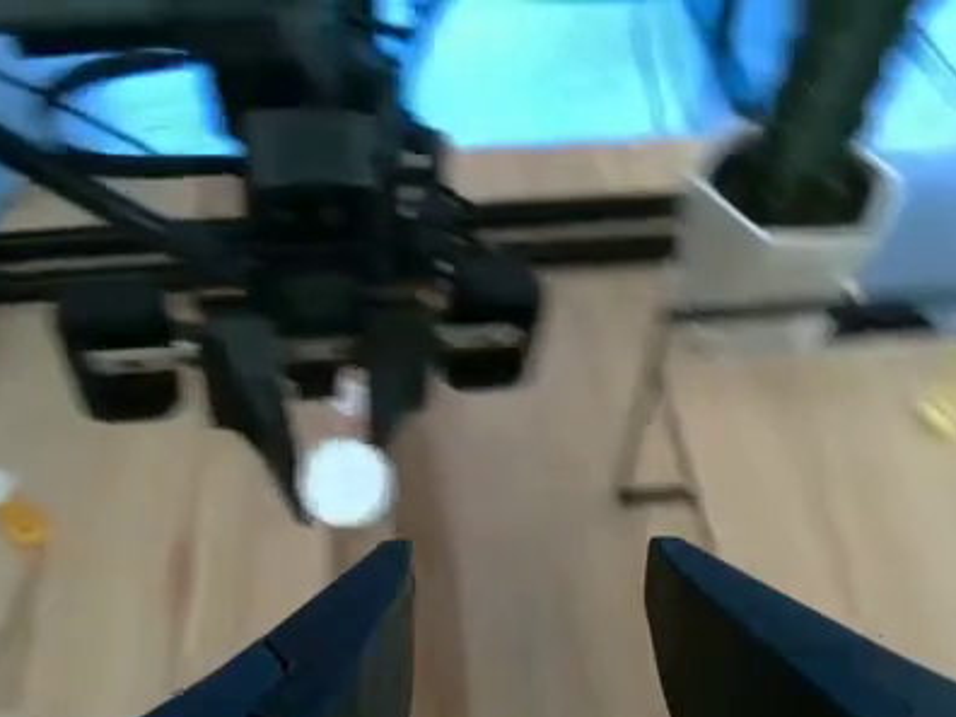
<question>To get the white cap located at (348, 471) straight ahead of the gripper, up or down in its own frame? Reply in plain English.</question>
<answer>Move down.</answer>
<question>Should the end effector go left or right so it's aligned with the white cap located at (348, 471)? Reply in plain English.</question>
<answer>I'm going with left.</answer>
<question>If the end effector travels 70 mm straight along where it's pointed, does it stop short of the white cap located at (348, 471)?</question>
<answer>yes</answer>
